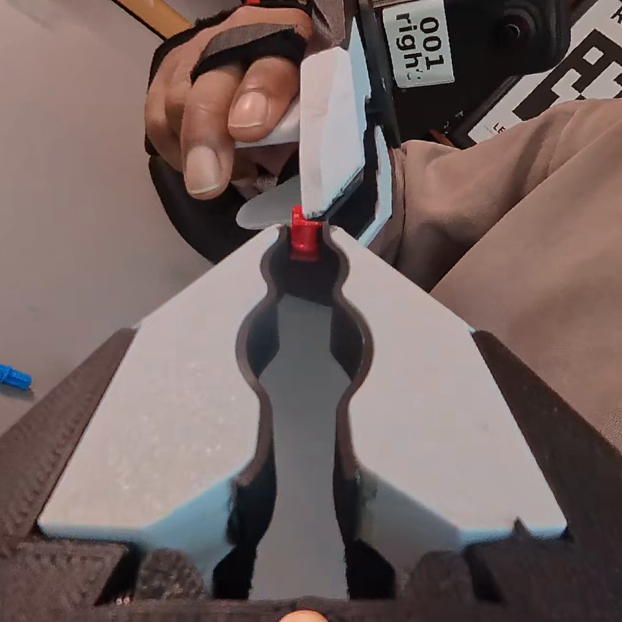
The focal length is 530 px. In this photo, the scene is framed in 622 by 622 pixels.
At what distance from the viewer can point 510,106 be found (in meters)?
0.799

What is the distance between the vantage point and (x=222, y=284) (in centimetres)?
10.7

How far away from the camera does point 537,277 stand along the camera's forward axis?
1.051 ft

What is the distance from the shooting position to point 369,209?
0.167 meters

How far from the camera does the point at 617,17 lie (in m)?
0.722

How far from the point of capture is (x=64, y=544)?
0.064 meters
